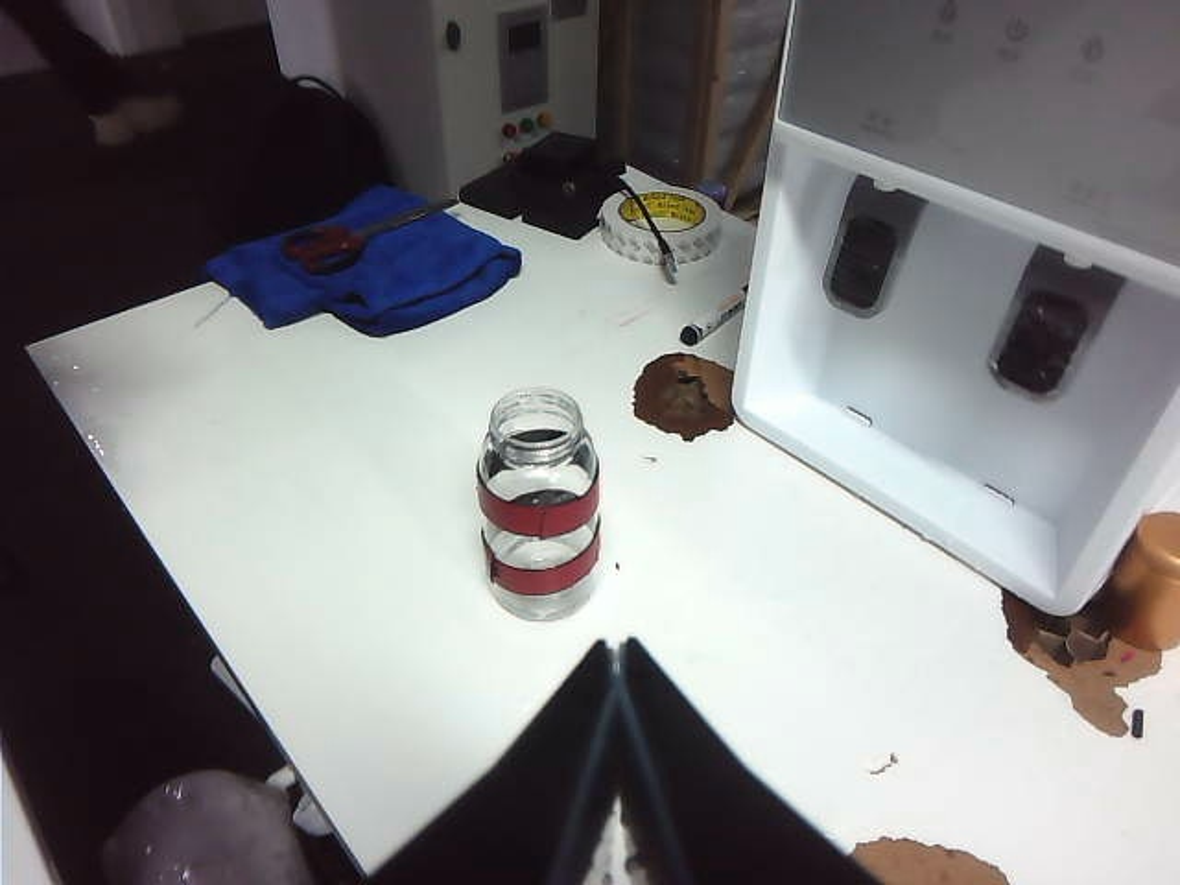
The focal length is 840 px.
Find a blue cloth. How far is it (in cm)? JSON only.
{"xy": [419, 271], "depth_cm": 69.8}
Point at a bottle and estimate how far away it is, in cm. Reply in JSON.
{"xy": [539, 461], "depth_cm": 40.1}
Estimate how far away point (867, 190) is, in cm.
44.5
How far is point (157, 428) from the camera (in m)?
0.591
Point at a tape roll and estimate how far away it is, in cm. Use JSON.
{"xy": [686, 216], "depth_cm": 81.4}
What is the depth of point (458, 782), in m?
0.397
